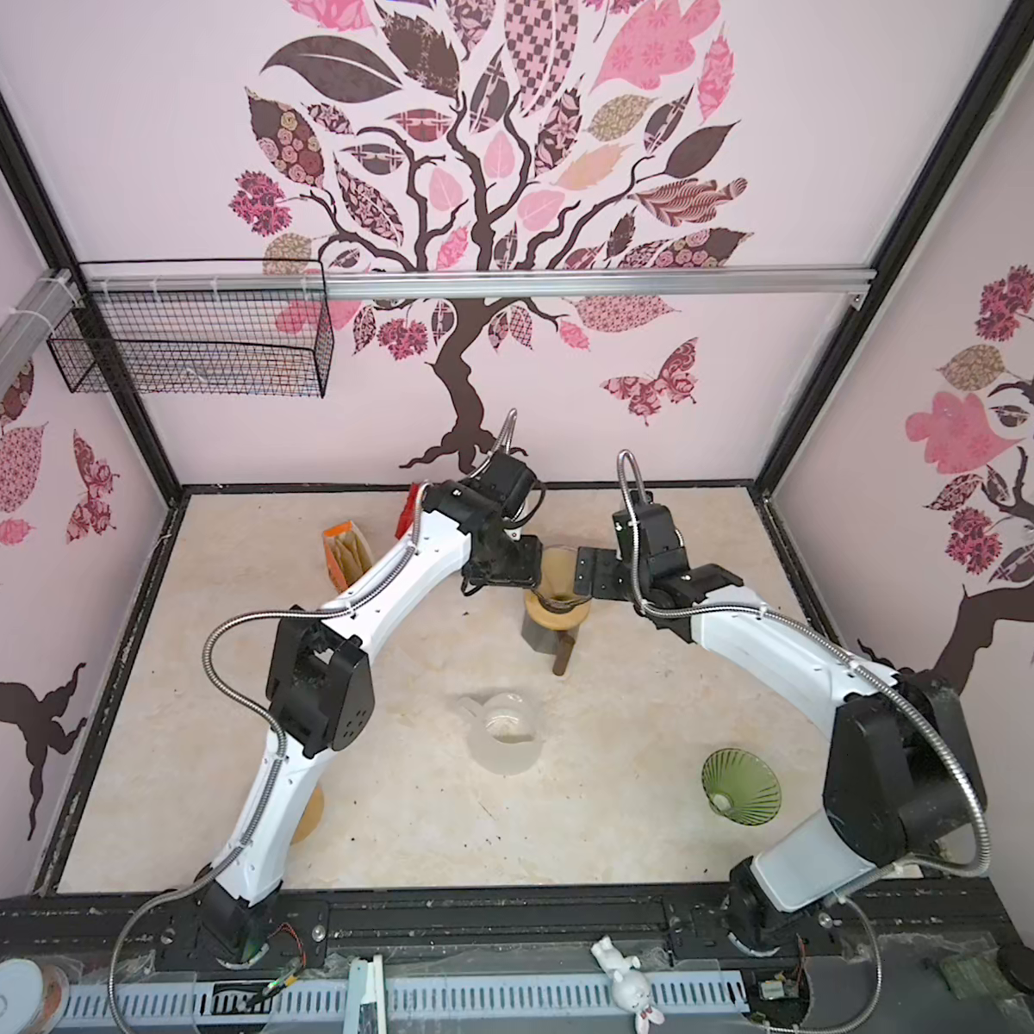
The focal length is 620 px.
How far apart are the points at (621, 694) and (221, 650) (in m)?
0.637
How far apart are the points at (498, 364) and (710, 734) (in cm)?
68.4
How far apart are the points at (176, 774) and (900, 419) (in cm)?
115.7
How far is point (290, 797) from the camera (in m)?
0.613
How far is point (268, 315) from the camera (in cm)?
95.2
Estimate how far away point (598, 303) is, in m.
1.002
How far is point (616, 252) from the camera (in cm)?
93.5
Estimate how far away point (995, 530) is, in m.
0.770
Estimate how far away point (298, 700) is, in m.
0.593
